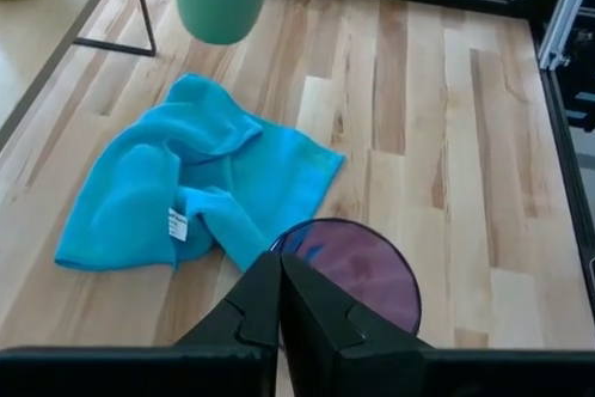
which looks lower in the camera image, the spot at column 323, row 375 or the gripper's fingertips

the spot at column 323, row 375

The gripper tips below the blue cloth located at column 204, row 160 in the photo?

yes

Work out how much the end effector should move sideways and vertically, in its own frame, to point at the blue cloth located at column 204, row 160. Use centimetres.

left: 5.8cm, then down: 4.2cm

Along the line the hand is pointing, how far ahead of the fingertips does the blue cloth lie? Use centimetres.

roughly 30.6cm

